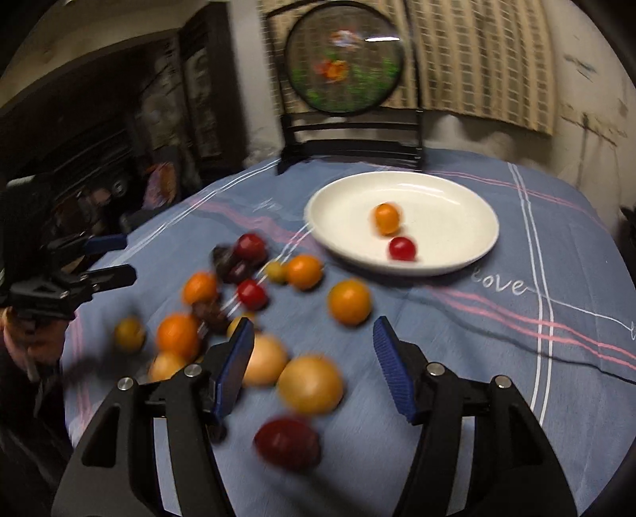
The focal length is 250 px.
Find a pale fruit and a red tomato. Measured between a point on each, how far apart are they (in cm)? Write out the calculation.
Pale fruit: pixel (310, 384), depth ~ 14.0 cm
Red tomato: pixel (402, 249), depth ~ 22.9 cm
Offset in the image plane ~ 12.5 cm
Depth offset = 22.9 - 14.0 = 8.9 cm
Straight-line distance = sqrt(offset in the image plane**2 + depth offset**2) = sqrt(12.5**2 + 8.9**2) = 15.3 cm
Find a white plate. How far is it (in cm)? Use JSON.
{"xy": [437, 207], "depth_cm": 32.5}
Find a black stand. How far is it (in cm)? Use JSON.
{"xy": [344, 66], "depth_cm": 40.3}
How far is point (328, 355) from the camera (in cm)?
18.5
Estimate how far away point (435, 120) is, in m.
0.864
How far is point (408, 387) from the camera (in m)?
0.068
